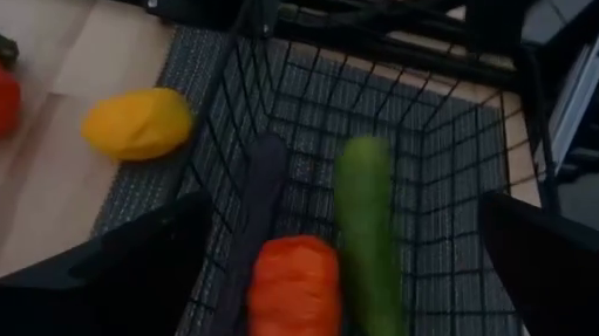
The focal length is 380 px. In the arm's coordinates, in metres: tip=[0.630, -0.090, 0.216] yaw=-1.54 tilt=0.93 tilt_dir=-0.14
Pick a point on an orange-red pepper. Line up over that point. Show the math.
Orange-red pepper: at (294, 294)
Spot straight below the gripper: (280, 302)
Gap right in the image ≈ 0.008 m
Gap up in the image ≈ 0.005 m
Image right, in the arm's axes = (cos(yaw), sin(yaw)) = (cos(-1.54), sin(-1.54)) = (0.031, -1.000)
Image up, in the arm's axes = (-sin(yaw), cos(yaw)) = (1.000, 0.031)
Move = gap right × image right + gap up × image up = 0.008 × (0.031, -1.000) + 0.005 × (1.000, 0.031) = (0.005, -0.008) m
New position = tip + move = (0.630, -0.090) + (0.005, -0.008) = (0.635, -0.098) m
Length of the move = √(0.005² + (-0.008)²) = 0.009 m
Lined up already (within 0.02 m)? 0.009 < 0.02, so yes
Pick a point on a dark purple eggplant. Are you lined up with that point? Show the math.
Dark purple eggplant: at (259, 194)
Spot straight below the gripper: (280, 302)
Gap right in the image ≈ -0.016 m
Gap up in the image ≈ 0.095 m
Image right, in the arm's axes = (cos(yaw), sin(yaw)) = (cos(-1.54), sin(-1.54)) = (0.031, -1.000)
Image up, in the arm's axes = (-sin(yaw), cos(yaw)) = (1.000, 0.031)
Move = gap right × image right + gap up × image up = -0.016 × (0.031, -1.000) + 0.095 × (1.000, 0.031) = (0.095, 0.019) m
New position = tip + move = (0.630, -0.090) + (0.095, 0.019) = (0.725, -0.071) m
Length of the move = √(0.095² + 0.019²) = 0.097 m
Lined up (within 0.02 m)? 0.097 ≥ 0.02, so no
